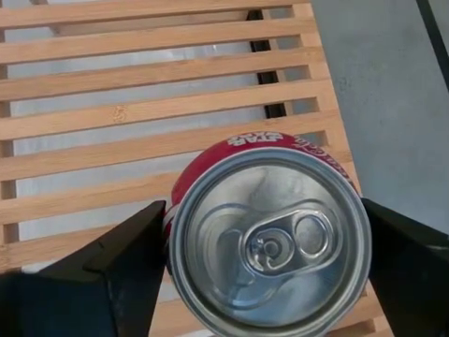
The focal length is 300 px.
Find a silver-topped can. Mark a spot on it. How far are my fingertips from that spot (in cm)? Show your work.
Where the fingertips would meet: at (260, 218), depth ≈ 10.9 cm
Silver-topped can: at (267, 232), depth ≈ 8.5 cm
Ahead = object depth − fingertip depth = 8.5 − 10.9 = -2.4 cm
Right of the fingertips ≈ 0.0 cm
Down from the fingertips ≈ 0.0 cm
Straight-line distance = √(ahead² + right² + down²) = √((-2.4)² + 0.0² + 0.0²) = 2.4 cm
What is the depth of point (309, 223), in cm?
8.5
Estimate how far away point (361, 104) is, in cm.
121.0
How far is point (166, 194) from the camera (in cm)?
19.6
